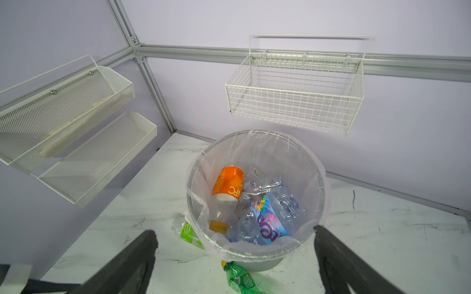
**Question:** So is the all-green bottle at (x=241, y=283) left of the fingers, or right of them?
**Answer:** right

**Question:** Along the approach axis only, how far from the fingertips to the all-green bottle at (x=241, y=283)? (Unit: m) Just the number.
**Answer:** 0.155

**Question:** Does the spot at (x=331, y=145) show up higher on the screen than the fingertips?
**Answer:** yes

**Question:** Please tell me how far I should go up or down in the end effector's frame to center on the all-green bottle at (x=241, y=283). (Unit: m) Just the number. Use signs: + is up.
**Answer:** -0.387

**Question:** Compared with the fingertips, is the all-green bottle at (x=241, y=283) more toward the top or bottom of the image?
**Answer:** bottom

